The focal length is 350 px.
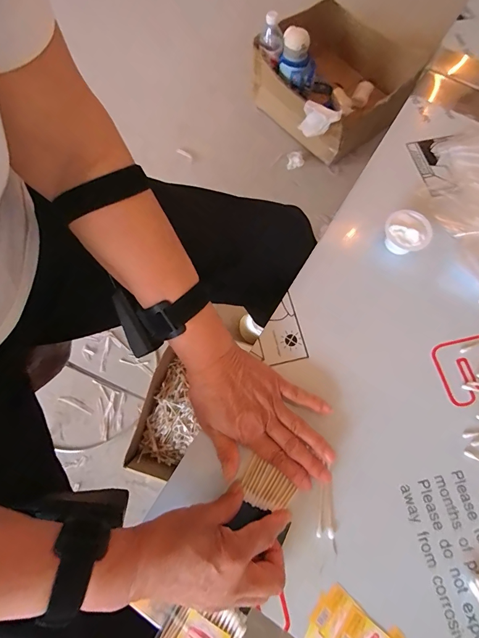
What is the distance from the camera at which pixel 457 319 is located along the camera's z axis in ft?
1.333

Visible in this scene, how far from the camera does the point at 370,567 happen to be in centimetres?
33.0

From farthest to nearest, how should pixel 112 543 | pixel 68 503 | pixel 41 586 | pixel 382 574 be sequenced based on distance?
pixel 382 574
pixel 68 503
pixel 112 543
pixel 41 586

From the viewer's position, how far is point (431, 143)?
49.0 centimetres

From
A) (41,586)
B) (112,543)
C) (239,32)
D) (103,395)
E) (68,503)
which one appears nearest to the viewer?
(41,586)

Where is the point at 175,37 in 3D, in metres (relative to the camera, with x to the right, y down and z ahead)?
(-0.201, -0.887, 1.103)

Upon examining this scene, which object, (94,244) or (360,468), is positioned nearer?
(94,244)

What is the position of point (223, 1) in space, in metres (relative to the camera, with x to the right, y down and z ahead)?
(-0.050, -0.973, 1.073)

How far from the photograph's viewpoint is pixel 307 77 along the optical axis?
97.4cm

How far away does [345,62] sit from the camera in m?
1.119

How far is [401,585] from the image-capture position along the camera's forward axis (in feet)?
1.067

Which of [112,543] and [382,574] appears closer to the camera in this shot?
[112,543]

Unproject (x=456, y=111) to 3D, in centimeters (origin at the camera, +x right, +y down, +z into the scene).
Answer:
(32.0, -30.5, 51.6)

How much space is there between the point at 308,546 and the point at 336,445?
0.097 meters

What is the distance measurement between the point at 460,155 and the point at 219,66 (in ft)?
3.005

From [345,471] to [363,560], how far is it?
7.8 centimetres

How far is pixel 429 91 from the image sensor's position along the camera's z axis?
53.4 centimetres

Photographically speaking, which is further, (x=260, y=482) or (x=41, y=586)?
(x=260, y=482)

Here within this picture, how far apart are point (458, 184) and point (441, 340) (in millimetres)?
219

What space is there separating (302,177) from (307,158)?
6.5 centimetres

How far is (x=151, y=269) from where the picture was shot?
0.992 feet

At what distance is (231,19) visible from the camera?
1058 millimetres

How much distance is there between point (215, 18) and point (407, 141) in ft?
3.077
